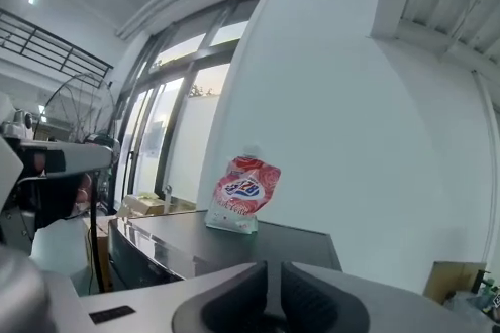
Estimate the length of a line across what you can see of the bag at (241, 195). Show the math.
True size ≈ 17.8 cm
Endpoints: (216, 186), (262, 204)
Size in pixels = √((262 - 216)² + (204 - 186)²) = 49 px
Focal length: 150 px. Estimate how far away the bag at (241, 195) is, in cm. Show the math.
Distance = focal length × true size / size in pixels = 150 × 17.8 / 49 = 54.5 cm
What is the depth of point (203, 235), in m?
0.391
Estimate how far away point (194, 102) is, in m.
1.707
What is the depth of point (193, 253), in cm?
27.8
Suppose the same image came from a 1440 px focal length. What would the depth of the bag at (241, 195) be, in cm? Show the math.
Distance = focal length × true size / size in pixels = 1440 × 17.8 / 49 = 523.1 cm
